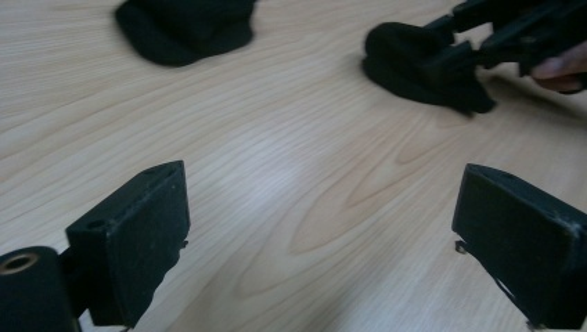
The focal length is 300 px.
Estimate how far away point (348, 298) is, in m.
0.119
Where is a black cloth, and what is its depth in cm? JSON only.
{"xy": [177, 31], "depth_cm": 18.7}
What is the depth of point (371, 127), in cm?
19.3
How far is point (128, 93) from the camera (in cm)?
16.5
